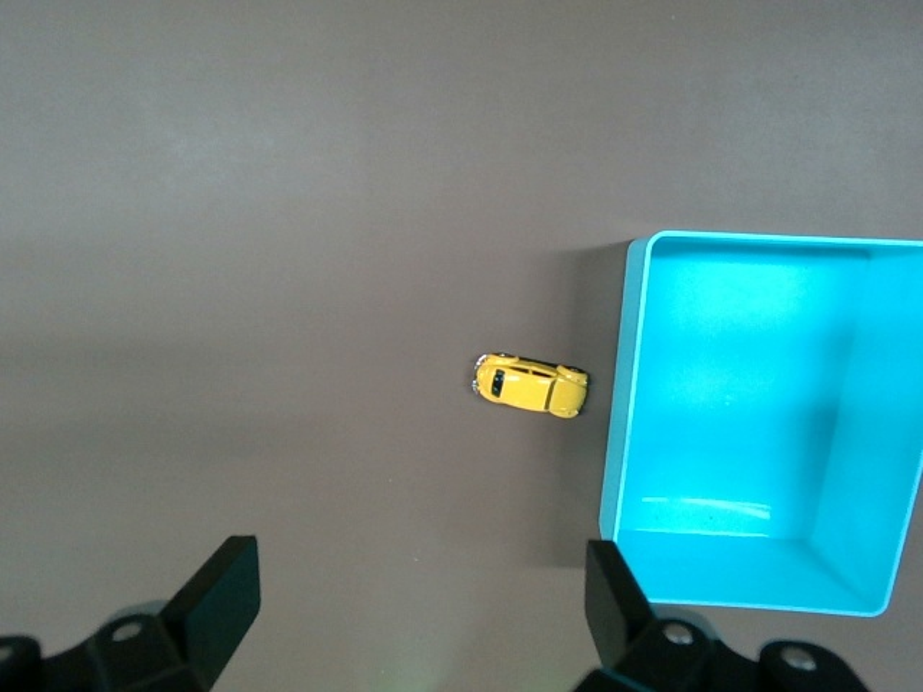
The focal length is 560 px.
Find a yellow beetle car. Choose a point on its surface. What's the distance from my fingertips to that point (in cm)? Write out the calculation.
Where the fingertips would meet: pixel (427, 551), depth ≈ 16.4 cm
Yellow beetle car: pixel (534, 385), depth ≈ 51.6 cm
Ahead = object depth - fingertip depth = 51.6 - 16.4 = 35.2 cm
Right of the fingertips ≈ 7.5 cm
Down from the fingertips ≈ -2.5 cm
Straight-line distance = √(ahead² + right² + down²) = √(35.2² + 7.5² + (-2.5)²) = 36.1 cm
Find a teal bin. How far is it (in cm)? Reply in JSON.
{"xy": [765, 454], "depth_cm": 55.6}
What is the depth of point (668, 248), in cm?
51.2
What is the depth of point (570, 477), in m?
0.571
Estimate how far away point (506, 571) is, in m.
0.600
